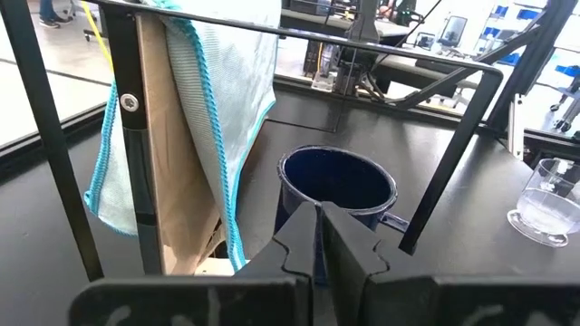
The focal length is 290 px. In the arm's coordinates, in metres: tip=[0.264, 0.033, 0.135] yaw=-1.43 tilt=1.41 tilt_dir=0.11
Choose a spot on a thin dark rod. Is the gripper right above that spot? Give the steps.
Thin dark rod: pixel (29, 60)
Going straight down, the gripper lands: below the picture
Error right in the picture ≈ -0.121 m
Error up in the picture ≈ 0.034 m
Picture right, in the arm's axes = (cos(yaw), sin(yaw)) = (cos(-1.43), sin(-1.43)) = (0.140, -0.990)
Picture up, in the arm's axes = (-sin(yaw), cos(yaw)) = (0.990, 0.140)
Move = error right × picture right + error up × picture up = -0.121 × (0.140, -0.990) + 0.034 × (0.990, 0.140) = (0.017, 0.125) m
Goal = tip + move = (0.264, 0.033) + (0.017, 0.125) = (0.281, 0.158) m
Distance to move = √(0.017² + 0.125²) = 0.126 m
Lined up (within 0.02 m)? 0.126 ≥ 0.02, so no
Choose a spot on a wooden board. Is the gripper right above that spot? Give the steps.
Wooden board: pixel (188, 213)
Going straight down, the gripper lands: below the picture
Error right in the picture ≈ -0.068 m
Error up in the picture ≈ 0.066 m
Picture right, in the arm's axes = (cos(yaw), sin(yaw)) = (cos(-1.43), sin(-1.43)) = (0.140, -0.990)
Picture up, in the arm's axes = (-sin(yaw), cos(yaw)) = (0.990, 0.140)
Move = error right × picture right + error up × picture up = -0.068 × (0.140, -0.990) + 0.066 × (0.990, 0.140) = (0.056, 0.077) m
Goal = tip + move = (0.264, 0.033) + (0.056, 0.077) = (0.320, 0.110) m
Distance to move = √(0.056² + 0.077²) = 0.095 m
Lined up (within 0.02 m)? 0.095 ≥ 0.02, so no
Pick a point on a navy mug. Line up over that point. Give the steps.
Navy mug: pixel (324, 173)
Going straight down, the gripper lands: below the picture
Error right in the picture ≈ 0.036 m
Error up in the picture ≈ 0.167 m
Picture right, in the arm's axes = (cos(yaw), sin(yaw)) = (cos(-1.43), sin(-1.43)) = (0.140, -0.990)
Picture up, in the arm's axes = (-sin(yaw), cos(yaw)) = (0.990, 0.140)
Move = error right × picture right + error up × picture up = 0.036 × (0.140, -0.990) + 0.167 × (0.990, 0.140) = (0.170, -0.012) m
Goal = tip + move = (0.264, 0.033) + (0.170, -0.012) = (0.434, 0.021) m
Distance to move = √(0.170² + (-0.012)²) = 0.170 m
Lined up already (within 0.02 m)? 0.170 ≥ 0.02, so no
